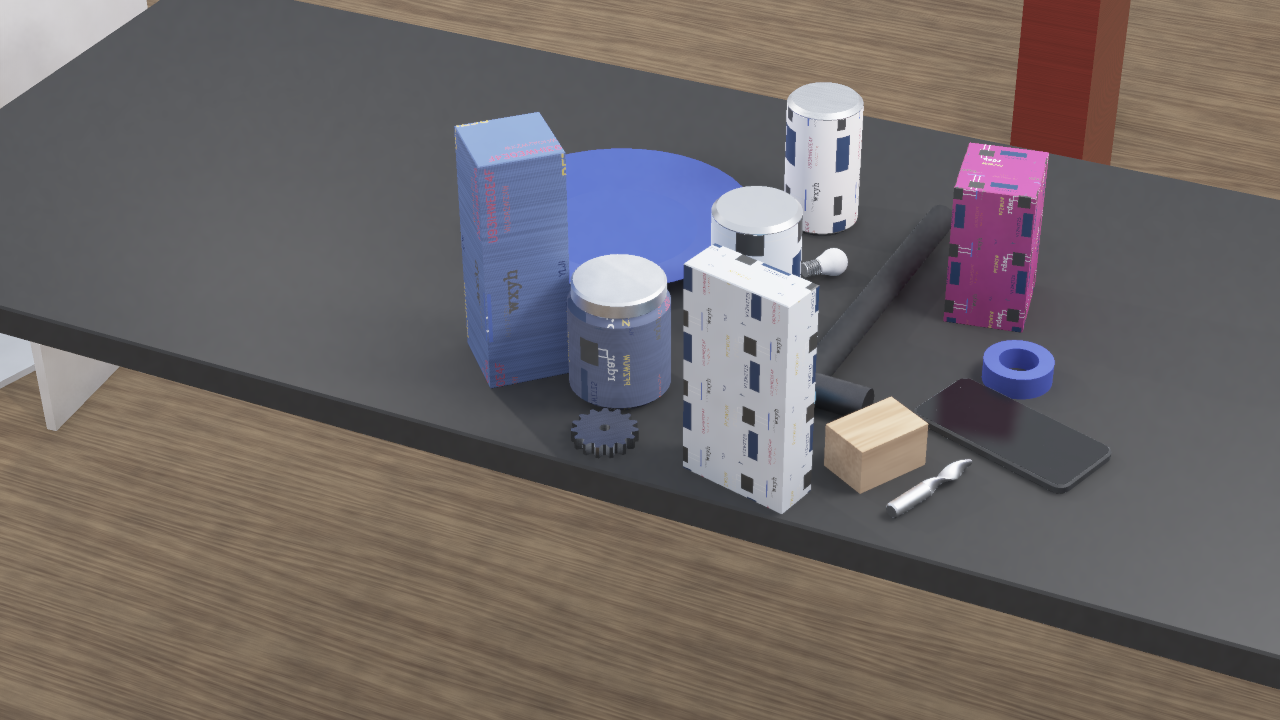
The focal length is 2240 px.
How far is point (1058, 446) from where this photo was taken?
1709mm

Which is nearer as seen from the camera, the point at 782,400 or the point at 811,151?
the point at 782,400

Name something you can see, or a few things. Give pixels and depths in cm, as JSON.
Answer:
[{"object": "box", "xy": [995, 236], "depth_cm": 181.0}]

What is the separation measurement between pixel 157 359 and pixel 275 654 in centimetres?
77.5

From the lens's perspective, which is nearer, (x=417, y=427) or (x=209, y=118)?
(x=417, y=427)

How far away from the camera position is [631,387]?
1.750m

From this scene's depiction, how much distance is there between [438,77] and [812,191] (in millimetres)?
475

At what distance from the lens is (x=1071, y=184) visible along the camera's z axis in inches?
80.93

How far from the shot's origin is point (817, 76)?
3719 mm

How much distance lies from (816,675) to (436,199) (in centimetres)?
78.4

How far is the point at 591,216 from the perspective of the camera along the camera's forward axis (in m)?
2.008

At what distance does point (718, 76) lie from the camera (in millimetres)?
3722

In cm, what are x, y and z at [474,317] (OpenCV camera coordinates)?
(-13.3, -3.4, 180.0)

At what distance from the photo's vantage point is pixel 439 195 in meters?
2.049

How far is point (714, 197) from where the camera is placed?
2.019 m

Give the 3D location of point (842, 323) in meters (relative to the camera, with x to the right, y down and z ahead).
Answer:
(0.165, -0.030, 1.821)

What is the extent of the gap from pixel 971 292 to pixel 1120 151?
5.718 ft

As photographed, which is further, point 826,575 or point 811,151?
point 826,575
